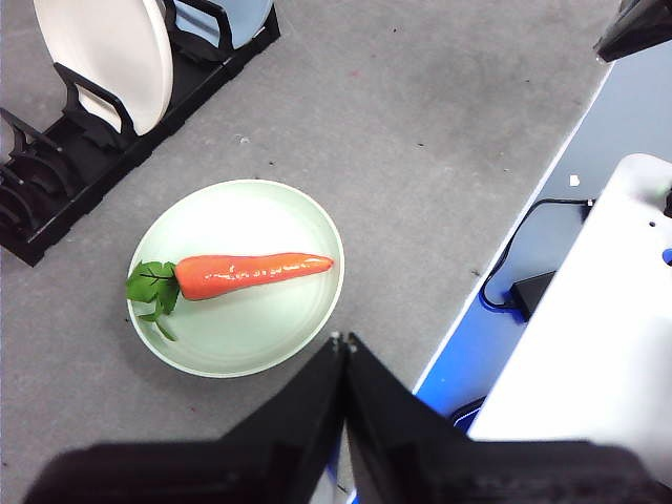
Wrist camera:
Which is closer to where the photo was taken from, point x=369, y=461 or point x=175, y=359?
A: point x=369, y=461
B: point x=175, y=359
A
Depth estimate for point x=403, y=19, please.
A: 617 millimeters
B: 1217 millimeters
A
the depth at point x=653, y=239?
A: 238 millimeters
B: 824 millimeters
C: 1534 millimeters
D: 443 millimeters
D
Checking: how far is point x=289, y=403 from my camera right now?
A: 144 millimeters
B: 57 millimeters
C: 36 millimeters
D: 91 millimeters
D
